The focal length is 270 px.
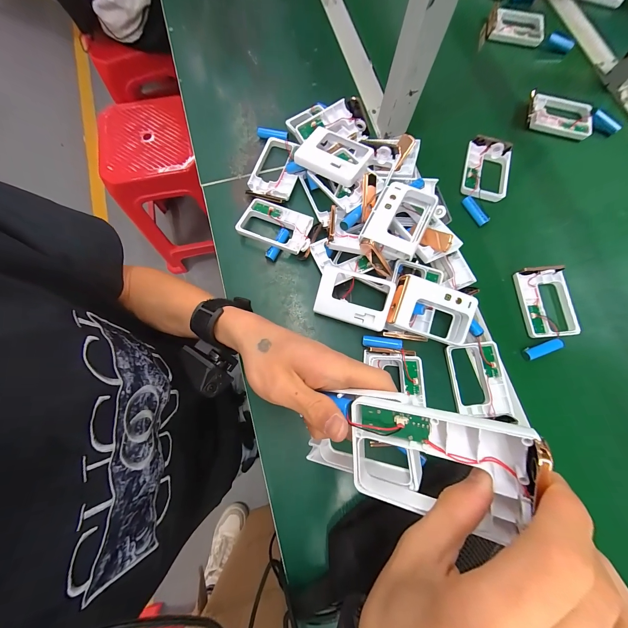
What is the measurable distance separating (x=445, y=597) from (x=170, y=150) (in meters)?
0.99

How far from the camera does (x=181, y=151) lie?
2.482 feet

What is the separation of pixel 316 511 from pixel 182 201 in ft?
4.12

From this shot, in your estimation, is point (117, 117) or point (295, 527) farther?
point (117, 117)

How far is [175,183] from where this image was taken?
76.4cm

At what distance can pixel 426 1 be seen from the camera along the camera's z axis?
27.7 centimetres

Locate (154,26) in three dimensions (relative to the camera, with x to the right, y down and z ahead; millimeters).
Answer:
(-451, -814, 756)

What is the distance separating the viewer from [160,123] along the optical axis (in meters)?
0.77

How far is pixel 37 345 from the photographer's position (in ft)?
0.59

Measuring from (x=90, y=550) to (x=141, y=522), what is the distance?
6.0 cm

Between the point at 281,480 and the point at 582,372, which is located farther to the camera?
the point at 582,372

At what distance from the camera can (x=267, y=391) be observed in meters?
0.20

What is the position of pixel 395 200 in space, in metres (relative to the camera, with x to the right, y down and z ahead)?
(0.102, -0.142, 0.336)

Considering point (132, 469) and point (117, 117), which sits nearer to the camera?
point (132, 469)

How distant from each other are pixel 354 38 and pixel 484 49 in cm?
26.2

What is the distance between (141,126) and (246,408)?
2.802ft

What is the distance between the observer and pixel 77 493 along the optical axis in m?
0.18

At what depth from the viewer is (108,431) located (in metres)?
0.21

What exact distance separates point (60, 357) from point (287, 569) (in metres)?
0.32

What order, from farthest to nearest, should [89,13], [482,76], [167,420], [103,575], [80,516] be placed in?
[89,13] → [482,76] → [167,420] → [103,575] → [80,516]

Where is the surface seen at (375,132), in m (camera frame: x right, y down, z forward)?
(0.104, -0.306, 0.451)

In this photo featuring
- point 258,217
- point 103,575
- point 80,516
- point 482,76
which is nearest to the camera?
point 80,516

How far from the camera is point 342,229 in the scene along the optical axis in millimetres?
355
